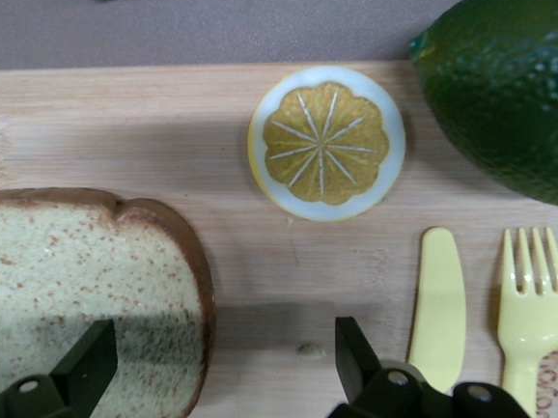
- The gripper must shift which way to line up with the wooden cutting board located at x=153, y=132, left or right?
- Left.
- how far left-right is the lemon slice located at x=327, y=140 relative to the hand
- Right by 1.5 inches.
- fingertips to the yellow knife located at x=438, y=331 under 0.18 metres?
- Yes.
